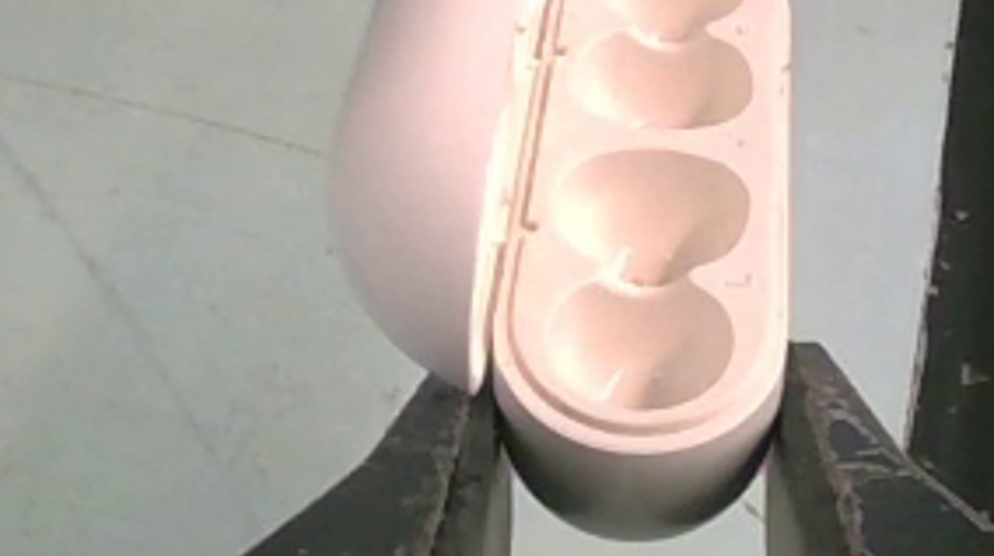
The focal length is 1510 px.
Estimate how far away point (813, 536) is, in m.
0.096
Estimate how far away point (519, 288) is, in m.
0.123
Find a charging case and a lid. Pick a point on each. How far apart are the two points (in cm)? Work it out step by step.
Charging case: at (561, 159), depth ~ 13.1 cm
Lid: at (425, 148), depth ~ 11.7 cm
Difference in the image plane ~ 1.0 cm
Depth difference = 13.1 - 11.7 = 1.4 cm
Straight-line distance = sqrt(difference in the image plane**2 + depth difference**2) = sqrt(1.0**2 + 1.4**2) = 1.7 cm
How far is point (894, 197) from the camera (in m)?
0.318
